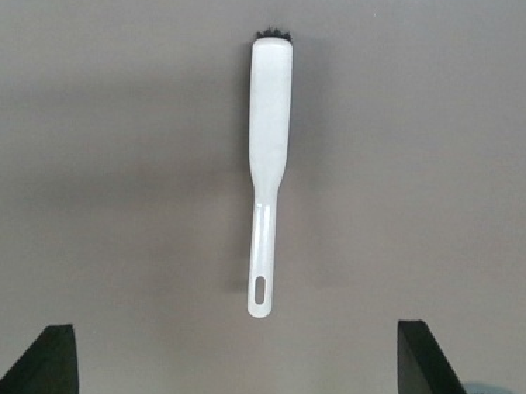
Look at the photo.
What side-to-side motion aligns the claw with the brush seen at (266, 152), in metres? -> 0.007 right
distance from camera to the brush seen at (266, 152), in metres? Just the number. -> 0.543
